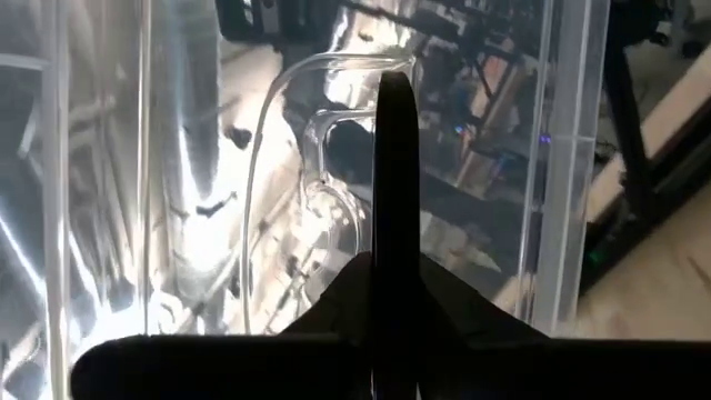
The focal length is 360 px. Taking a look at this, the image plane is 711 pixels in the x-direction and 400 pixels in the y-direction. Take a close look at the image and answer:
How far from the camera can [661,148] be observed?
0.39 metres

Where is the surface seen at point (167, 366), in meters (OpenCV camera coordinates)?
(-0.019, 0.016, 0.035)

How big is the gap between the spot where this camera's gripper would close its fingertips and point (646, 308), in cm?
43.5

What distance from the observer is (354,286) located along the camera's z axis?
7.8cm

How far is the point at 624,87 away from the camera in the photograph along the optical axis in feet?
1.14

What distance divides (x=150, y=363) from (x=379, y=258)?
0.05m

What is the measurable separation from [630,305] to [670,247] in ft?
0.26

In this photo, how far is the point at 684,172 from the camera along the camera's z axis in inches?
15.36

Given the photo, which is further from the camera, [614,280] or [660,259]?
[614,280]

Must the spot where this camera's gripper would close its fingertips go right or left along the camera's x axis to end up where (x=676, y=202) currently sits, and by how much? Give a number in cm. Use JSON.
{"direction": "right", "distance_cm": 34.7}

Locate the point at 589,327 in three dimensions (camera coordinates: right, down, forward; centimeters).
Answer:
(31.0, 16.7, 47.8)

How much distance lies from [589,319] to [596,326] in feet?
0.07

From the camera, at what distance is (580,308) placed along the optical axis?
1.680ft

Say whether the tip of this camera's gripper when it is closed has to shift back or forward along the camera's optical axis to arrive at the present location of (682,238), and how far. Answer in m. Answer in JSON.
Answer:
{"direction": "forward", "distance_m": 0.276}

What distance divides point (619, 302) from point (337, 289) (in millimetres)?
501

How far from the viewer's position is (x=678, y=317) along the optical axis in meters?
0.35

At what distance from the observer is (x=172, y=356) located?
3.5 centimetres

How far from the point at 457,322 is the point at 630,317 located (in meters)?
0.47

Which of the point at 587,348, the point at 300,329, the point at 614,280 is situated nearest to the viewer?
the point at 587,348

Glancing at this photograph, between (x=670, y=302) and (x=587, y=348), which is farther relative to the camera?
(x=670, y=302)

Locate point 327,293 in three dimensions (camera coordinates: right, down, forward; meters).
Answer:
(-0.006, 0.019, 0.075)

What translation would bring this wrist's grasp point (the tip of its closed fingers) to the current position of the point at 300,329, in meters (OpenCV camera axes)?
(-0.020, 0.002, -0.050)

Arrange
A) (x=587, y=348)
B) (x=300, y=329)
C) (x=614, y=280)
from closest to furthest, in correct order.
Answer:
(x=587, y=348)
(x=300, y=329)
(x=614, y=280)

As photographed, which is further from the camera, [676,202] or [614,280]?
[614,280]

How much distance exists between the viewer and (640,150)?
375 millimetres

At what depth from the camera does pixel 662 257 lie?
1.320 ft

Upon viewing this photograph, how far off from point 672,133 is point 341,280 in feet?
1.54
